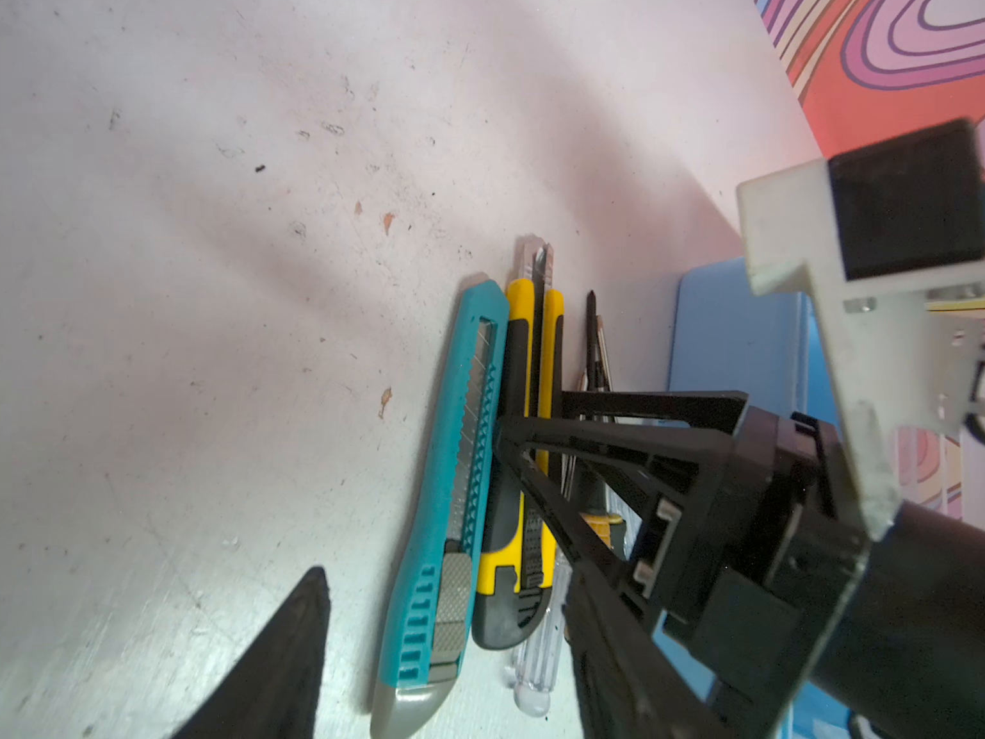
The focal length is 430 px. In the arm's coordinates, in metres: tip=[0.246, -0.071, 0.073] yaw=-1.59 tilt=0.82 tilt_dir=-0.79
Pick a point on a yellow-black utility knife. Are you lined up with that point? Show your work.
Yellow-black utility knife: pixel (519, 302)
Going straight down, the gripper lands at: (326, 522)
Gap right in the picture ≈ 0.077 m
Gap up in the picture ≈ 0.076 m
Picture right, in the arm's axes = (cos(yaw), sin(yaw)) = (cos(-1.59), sin(-1.59)) = (-0.019, -1.000)
Picture up, in the arm's axes = (-sin(yaw), cos(yaw)) = (1.000, -0.019)
Move = gap right × picture right + gap up × picture up = 0.077 × (-0.019, -1.000) + 0.076 × (1.000, -0.019) = (0.075, -0.078) m
New position = tip + move = (0.246, -0.071) + (0.075, -0.078) = (0.321, -0.149) m
Distance to move = √(0.075² + (-0.078)²) = 0.108 m
Lined up (within 0.02 m)? 0.108 ≥ 0.02, so no
